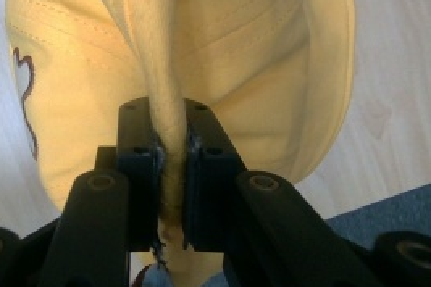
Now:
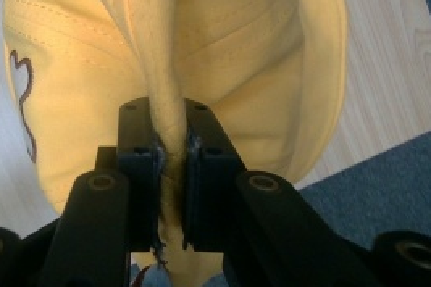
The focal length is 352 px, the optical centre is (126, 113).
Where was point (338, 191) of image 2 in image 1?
hidden
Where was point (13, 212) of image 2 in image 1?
[23, 209]
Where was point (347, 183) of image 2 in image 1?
hidden
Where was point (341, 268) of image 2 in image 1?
on the gripper
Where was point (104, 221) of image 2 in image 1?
on the gripper
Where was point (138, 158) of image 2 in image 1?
on the gripper
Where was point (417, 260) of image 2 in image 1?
on the gripper
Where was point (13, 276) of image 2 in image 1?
on the gripper
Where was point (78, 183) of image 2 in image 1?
on the gripper
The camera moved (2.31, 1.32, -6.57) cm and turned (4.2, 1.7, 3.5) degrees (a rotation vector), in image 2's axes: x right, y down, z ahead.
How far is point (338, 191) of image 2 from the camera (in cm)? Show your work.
Match in image 1: hidden, so can't triangulate
Depth by eye: about 107.7 cm
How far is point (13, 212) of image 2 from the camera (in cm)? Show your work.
Match in image 1: (23, 209)
Lens distortion: small
With the camera's turn undone = (23, 209) rotated by (-4.2, -1.7, -3.5) degrees = (16, 245)
Parallax in y = 245 - 212 = 33 px
Pixels from centre = 245 - 113 = 132 px
Depth = (focal length * move down - pixels from centre * move ahead) / parallax = (352 * 1.32 - 132 * (-6.57)) / 33 = (464.64 - (-867.24)) / 33 = 1331.88 / 33 = 40.4 cm
